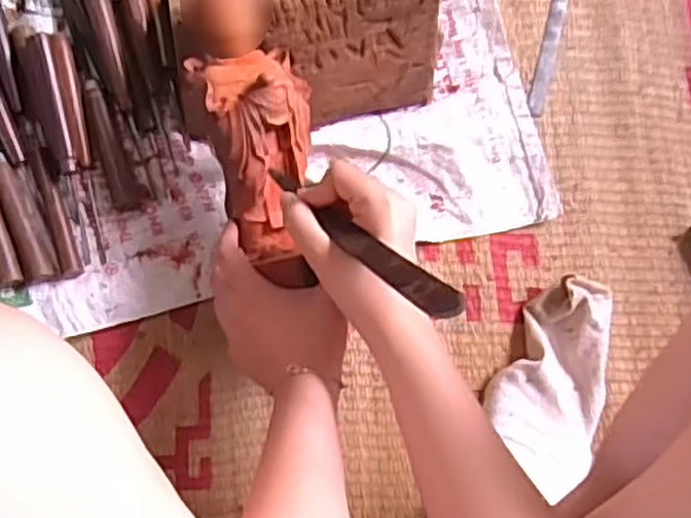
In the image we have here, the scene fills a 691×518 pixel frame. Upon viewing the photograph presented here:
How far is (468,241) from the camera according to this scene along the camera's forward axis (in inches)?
25.21

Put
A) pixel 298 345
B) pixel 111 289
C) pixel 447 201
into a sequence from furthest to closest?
1. pixel 447 201
2. pixel 111 289
3. pixel 298 345

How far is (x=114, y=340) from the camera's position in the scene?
57.6 cm

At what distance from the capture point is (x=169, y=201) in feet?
1.963

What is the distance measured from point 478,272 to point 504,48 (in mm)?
187

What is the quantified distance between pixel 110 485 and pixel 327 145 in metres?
0.392

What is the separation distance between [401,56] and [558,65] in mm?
152

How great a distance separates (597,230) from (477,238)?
0.342ft

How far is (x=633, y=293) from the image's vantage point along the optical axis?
0.658 meters

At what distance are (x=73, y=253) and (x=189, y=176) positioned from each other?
0.113 meters

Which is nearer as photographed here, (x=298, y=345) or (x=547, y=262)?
(x=298, y=345)

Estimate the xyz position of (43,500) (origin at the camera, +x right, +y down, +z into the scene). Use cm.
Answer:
(-11.4, 9.1, 26.2)

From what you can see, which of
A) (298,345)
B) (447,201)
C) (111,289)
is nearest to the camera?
(298,345)

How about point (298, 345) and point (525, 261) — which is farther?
point (525, 261)

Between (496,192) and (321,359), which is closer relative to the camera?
(321,359)

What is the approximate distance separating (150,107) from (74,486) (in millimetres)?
394

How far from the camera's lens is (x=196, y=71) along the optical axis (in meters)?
0.533

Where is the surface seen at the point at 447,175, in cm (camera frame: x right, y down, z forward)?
(8.3, -6.8, 63.7)

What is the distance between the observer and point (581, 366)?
62.1 centimetres

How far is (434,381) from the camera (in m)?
0.421

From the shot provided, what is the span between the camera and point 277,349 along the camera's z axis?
1.658ft

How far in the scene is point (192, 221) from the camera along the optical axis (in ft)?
1.964

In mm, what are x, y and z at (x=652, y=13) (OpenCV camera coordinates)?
(261, -209, 695)
